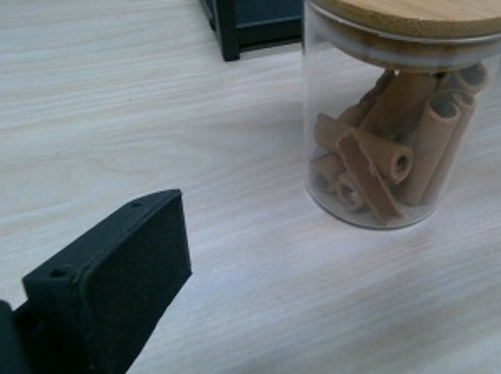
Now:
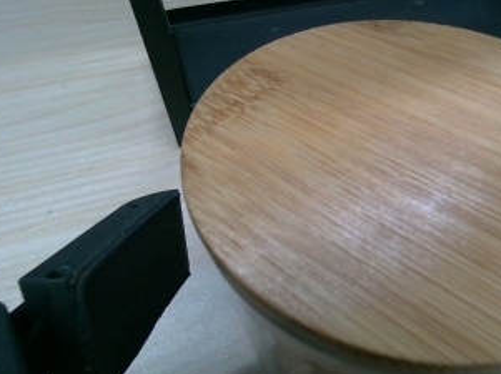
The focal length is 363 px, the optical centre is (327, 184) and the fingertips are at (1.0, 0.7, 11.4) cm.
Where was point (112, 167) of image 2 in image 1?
[172, 73]
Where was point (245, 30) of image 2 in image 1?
out of view
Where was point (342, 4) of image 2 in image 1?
out of view
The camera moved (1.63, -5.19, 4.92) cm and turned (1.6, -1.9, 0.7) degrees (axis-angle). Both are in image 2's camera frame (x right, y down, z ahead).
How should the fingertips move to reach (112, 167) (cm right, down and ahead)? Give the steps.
Same point in image 1: (172, 73)
Lens distortion: small
Corrected for the turn = (172, 73) rotated by (-1.6, 1.9, -0.7) degrees = (186, 87)
Disparity in y = 87 - 167 = -80 px
Pixels from centre = 87 - 184 = -97 px
Depth = (focal length * move down - pixels from centre * move ahead) / disparity = (363 * (-5.19) - (-97) * 4.92) / (-80) = (-1883.97 - (-477.24)) / (-80) = -1406.73 / (-80) = 17.6 cm
Right of the camera ~ -10.6 cm
Down from the camera ~ -0.9 cm
From the fingertips = (right, down, depth) - fingertips = (-10.6, -0.9, 17.6) - (1.0, 0.7, 11.4) = (-11.6, -1.6, 6.2) cm
Is that point where the fingertips would close? no
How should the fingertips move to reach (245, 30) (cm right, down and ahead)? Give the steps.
Same point in image 1: out of view, so can't triangulate
Depth ~ 22.7 cm
Right of the camera = (x - centre x) * depth / focal length = (245 - 327) * 22.7 / 363 = -5.1 cm
Down from the camera = (y - centre y) * depth / focal length = (30 - 184) * 22.7 / 363 = -9.6 cm
From the fingertips = (right, down, depth) - fingertips = (-5.1, -9.6, 22.7) - (1.0, 0.7, 11.4) = (-6.1, -10.3, 11.3) cm
Is that point where the fingertips would close? no
